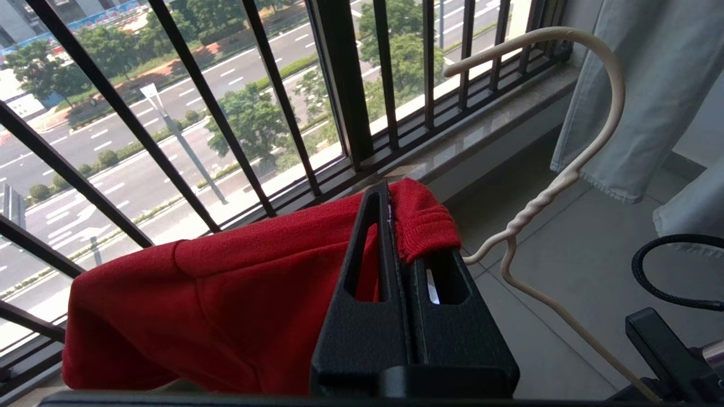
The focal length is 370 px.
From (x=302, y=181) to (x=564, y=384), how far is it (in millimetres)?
861

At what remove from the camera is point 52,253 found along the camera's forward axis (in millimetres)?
728

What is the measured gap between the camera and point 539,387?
0.935 meters

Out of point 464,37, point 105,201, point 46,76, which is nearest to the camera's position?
point 46,76

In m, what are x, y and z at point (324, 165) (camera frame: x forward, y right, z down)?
(1.010, -0.104, -0.121)

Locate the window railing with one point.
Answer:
(339, 85)

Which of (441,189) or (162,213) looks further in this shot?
(441,189)

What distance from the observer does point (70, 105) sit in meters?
0.574

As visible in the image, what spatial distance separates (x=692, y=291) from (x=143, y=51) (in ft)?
4.728

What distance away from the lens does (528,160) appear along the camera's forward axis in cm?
138.1

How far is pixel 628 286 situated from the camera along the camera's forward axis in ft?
3.463

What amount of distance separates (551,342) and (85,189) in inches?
45.38

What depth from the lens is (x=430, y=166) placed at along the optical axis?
109.6 centimetres

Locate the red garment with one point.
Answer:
(215, 306)

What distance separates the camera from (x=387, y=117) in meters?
1.042

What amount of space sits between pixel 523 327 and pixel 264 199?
31.37 inches

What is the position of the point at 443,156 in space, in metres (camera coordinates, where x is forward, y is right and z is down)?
(1.112, 0.245, -0.159)

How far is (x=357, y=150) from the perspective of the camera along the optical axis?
3.293 feet

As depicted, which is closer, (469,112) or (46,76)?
(46,76)
